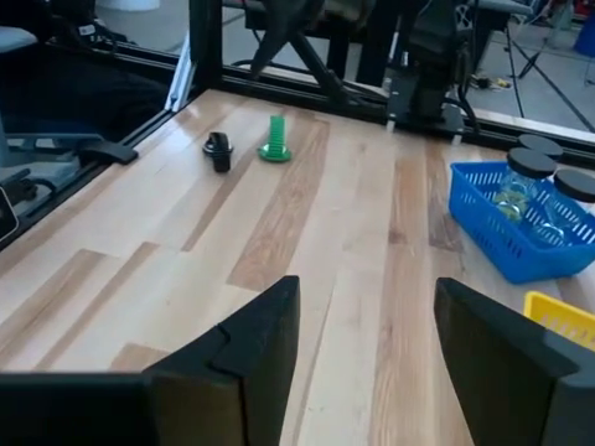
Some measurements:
In terms of the image's left and right, which way does the blue tray located at (533, 213) go to reach the green clip?
Answer: left
Should the blue tray located at (533, 213) go down or up in the frame in order to reach the green clip?
Answer: up
Will moving the gripper forward by 100 centimetres undershoot the green clip at the fingertips? Reply YES or NO.
Answer: NO
